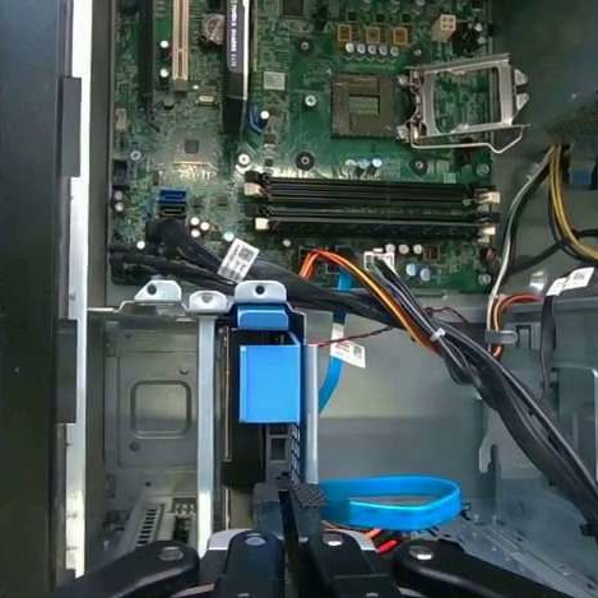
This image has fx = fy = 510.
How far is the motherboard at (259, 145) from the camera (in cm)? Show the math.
Actual span ≈ 22.6 cm
Edges: (112, 145), (476, 145)
Span in the image = 476 - 112 = 364 px
Distance = focal length * actual span / span in the image = 510 * 22.6 / 364 = 31.7 cm
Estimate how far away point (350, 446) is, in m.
0.334
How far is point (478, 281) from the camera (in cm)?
32.8
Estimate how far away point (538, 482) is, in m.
0.290
